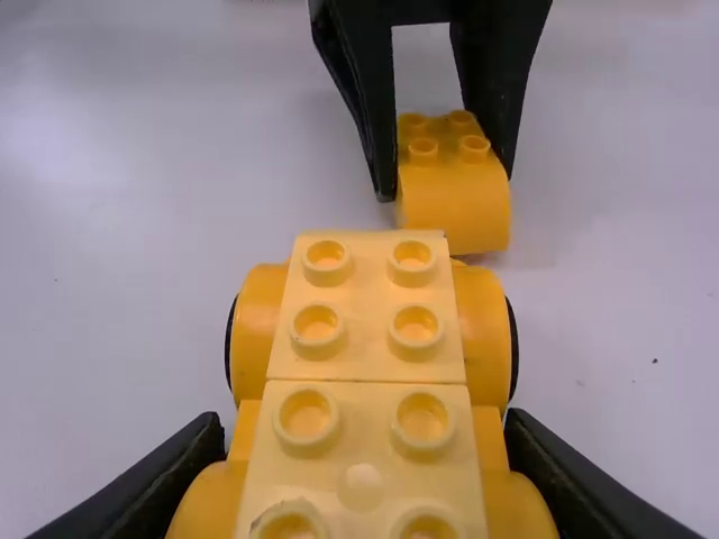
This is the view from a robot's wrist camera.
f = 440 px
Could you figure out which of the point at (x=454, y=301) and the point at (x=624, y=439) is farther away?
(A) the point at (x=454, y=301)
(B) the point at (x=624, y=439)

B

What's the distance to the point at (x=76, y=268) from the camera position?
(A) 8 cm
(B) 14 cm
(C) 5 cm
(D) 3 cm

B

Does the point at (x=619, y=356) or the point at (x=566, y=246) sit farther from the camera?
(A) the point at (x=566, y=246)
(B) the point at (x=619, y=356)

A

Give an estimate of the distance between the point at (x=582, y=281) and the point at (x=506, y=222). I need it in centimeters. No need to be exact.

3 cm

